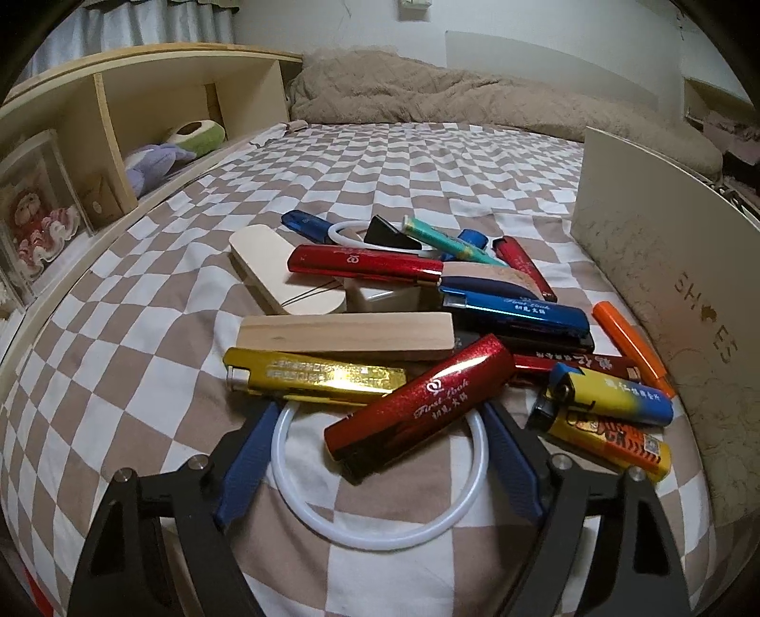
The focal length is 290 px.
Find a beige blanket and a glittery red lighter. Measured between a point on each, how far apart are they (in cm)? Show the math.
Beige blanket: at (475, 104), depth ≈ 69.2 cm
Glittery red lighter: at (422, 404), depth ≈ 9.6 cm
Offset across the image ≈ 78.8 cm
Depth offset = 69.2 - 9.6 = 59.6 cm
Distance = sqrt(offset across the image^2 + depth offset^2) = sqrt(78.8^2 + 59.6^2) = 98.8 cm
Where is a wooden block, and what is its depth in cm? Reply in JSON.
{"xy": [346, 332], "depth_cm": 12.1}
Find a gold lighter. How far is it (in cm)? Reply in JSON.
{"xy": [313, 374], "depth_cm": 10.8}
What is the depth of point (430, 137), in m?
0.553
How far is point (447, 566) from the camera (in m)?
0.068
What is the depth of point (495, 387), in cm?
10.2
